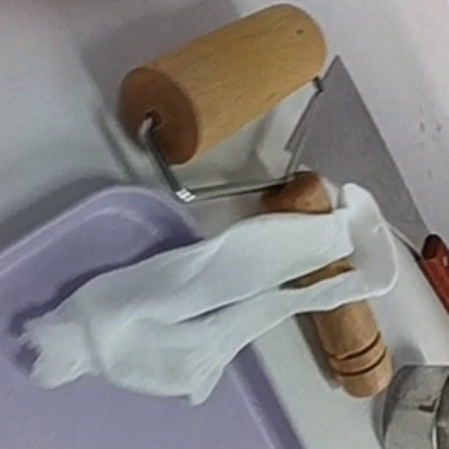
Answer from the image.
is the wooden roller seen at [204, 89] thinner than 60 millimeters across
yep
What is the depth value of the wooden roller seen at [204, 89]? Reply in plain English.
Maybe 190 millimeters.
